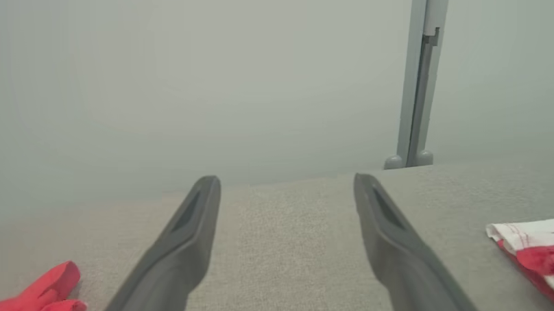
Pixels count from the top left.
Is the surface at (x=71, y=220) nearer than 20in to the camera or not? Yes
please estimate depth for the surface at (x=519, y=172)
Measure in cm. 39.5cm
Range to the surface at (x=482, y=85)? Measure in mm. 686mm
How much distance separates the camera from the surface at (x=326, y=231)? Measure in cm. 31.7cm
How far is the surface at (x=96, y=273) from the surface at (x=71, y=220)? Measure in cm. 12.9cm
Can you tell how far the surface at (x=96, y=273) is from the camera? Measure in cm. 29.6cm
